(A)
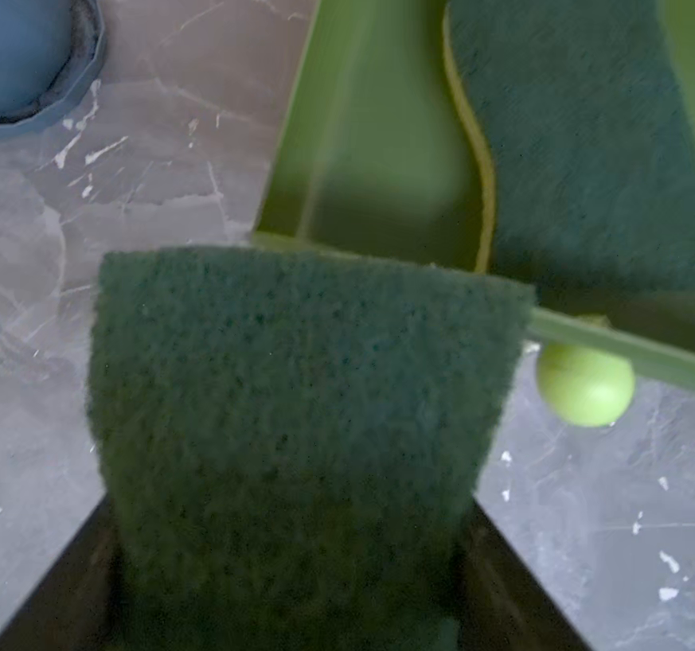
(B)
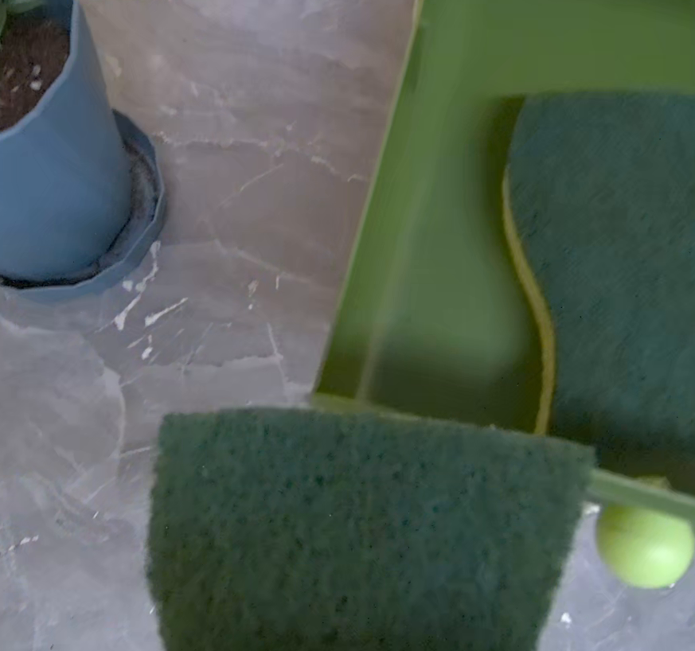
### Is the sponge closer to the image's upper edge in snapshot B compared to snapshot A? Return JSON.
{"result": "no"}

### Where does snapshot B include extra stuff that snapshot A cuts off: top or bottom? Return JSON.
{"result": "top"}

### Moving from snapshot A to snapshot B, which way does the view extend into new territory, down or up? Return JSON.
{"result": "up"}

